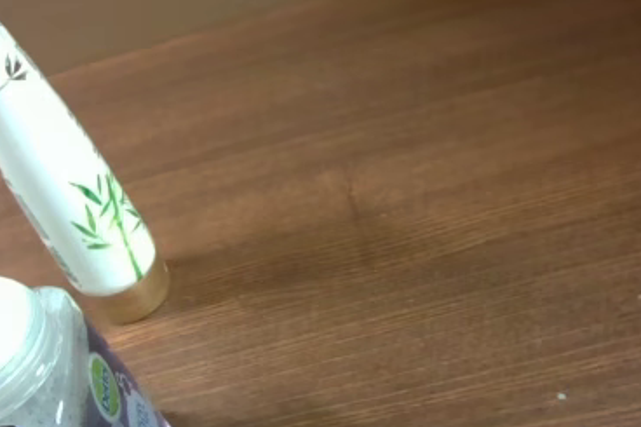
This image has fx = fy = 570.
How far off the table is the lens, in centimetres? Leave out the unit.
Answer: 22.7
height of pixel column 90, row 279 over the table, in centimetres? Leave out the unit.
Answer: 4.4
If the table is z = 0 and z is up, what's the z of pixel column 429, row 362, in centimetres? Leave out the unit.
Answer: 0.0
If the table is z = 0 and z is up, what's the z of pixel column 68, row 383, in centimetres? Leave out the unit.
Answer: 10.3
